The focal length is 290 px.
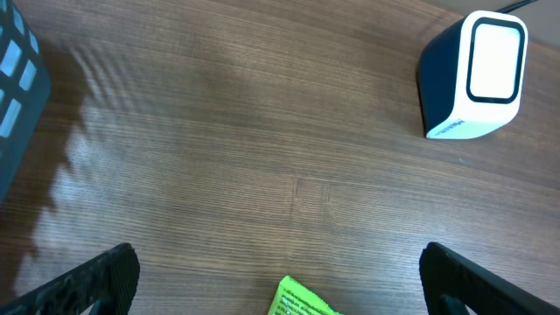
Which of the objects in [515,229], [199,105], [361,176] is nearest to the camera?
[199,105]

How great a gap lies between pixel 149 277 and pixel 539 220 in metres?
0.467

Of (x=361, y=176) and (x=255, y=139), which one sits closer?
(x=255, y=139)

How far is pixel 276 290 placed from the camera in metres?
0.266

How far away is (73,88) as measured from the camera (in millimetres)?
261

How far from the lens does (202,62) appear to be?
0.298 m

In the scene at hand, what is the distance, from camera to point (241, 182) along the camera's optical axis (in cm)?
28.1

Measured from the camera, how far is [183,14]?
0.304 metres

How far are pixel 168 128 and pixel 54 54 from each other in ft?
0.407

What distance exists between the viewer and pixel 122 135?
262 mm

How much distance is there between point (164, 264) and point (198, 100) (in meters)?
0.158

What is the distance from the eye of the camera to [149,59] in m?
0.284

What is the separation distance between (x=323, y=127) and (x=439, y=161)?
0.155 metres

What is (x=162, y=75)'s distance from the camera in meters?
0.284

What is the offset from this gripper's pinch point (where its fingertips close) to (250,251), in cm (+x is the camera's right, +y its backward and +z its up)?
(-2.8, -17.3, -5.4)

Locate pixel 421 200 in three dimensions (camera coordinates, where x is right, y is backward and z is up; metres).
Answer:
(0.162, -0.327, -0.049)

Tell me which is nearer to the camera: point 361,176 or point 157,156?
point 157,156

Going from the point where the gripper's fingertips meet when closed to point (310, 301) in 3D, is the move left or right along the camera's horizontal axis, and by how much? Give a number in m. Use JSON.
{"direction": "right", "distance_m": 0.028}

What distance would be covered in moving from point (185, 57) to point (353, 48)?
0.200 meters

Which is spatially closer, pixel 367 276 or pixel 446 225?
pixel 367 276

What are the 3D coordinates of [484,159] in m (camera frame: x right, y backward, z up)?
(0.264, -0.365, -0.002)

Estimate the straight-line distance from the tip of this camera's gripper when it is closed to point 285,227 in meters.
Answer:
0.190

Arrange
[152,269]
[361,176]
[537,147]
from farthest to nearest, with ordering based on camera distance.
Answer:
[537,147] > [361,176] > [152,269]

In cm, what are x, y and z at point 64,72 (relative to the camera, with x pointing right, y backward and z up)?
(-20.2, -26.2, 8.0)

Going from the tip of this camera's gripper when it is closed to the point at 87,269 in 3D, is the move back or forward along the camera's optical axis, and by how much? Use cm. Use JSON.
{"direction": "back", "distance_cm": 2.2}

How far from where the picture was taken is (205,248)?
0.259 metres
